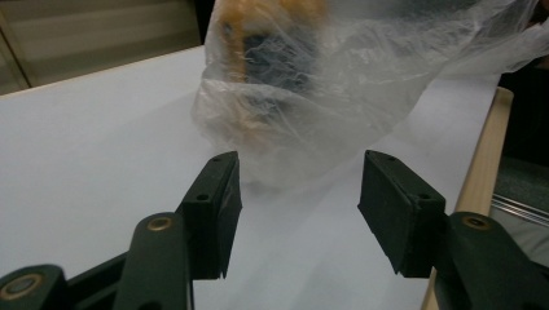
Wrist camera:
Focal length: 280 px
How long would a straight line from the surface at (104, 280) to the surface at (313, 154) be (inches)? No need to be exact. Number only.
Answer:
6
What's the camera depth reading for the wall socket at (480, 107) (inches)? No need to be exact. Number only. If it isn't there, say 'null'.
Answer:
null
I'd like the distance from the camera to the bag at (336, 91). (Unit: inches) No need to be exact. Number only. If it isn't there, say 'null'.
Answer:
8
